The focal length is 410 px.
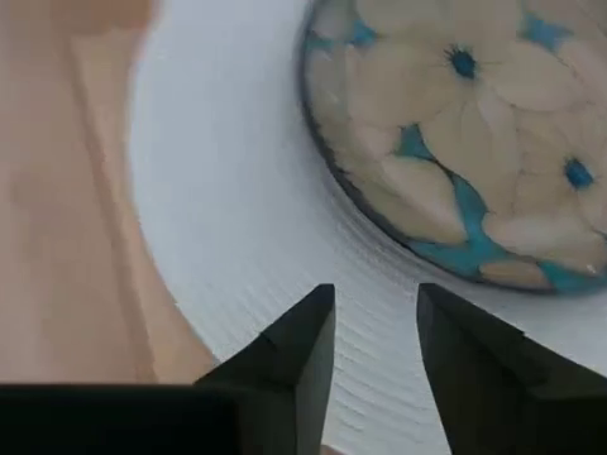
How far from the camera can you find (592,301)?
180 millimetres

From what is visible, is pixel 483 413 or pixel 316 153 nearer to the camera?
pixel 483 413

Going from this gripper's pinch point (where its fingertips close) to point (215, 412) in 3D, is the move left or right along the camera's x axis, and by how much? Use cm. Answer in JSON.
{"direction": "left", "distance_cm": 2.7}

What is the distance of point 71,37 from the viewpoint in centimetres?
22.3

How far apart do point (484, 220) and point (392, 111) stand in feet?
0.230

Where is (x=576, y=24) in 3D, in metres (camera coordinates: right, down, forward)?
(0.158, -0.118, 0.223)

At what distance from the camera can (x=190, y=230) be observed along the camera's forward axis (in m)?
0.188

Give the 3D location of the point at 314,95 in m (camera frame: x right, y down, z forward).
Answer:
(0.005, -0.061, 0.190)

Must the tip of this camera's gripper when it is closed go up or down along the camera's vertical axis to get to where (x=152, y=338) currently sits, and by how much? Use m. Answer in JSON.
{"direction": "down", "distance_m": 0.027}

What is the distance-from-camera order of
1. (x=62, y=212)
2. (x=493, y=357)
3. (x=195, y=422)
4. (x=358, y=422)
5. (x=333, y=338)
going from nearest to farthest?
(x=195, y=422) → (x=493, y=357) → (x=333, y=338) → (x=358, y=422) → (x=62, y=212)

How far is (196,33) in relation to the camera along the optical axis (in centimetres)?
22.3

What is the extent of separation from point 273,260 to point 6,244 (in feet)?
0.379

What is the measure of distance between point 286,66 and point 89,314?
15.2cm

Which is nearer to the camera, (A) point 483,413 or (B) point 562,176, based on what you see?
(A) point 483,413

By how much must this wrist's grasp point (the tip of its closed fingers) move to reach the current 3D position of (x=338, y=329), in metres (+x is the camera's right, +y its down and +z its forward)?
(-0.004, 0.025, 0.068)

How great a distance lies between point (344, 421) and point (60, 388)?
149 millimetres

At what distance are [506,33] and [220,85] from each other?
162 mm

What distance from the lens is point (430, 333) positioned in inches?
3.58

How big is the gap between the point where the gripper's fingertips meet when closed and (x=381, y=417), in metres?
0.083

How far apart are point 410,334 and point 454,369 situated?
0.331 ft

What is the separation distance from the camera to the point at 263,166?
199mm

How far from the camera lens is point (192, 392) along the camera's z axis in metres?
0.035

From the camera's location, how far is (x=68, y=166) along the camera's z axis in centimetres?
19.9

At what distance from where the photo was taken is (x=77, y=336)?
0.175 metres

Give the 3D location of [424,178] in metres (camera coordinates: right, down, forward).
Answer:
(0.057, -0.023, 0.190)

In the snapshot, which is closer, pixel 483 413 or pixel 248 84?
pixel 483 413

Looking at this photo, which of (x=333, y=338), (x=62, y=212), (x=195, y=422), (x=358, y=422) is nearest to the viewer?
(x=195, y=422)
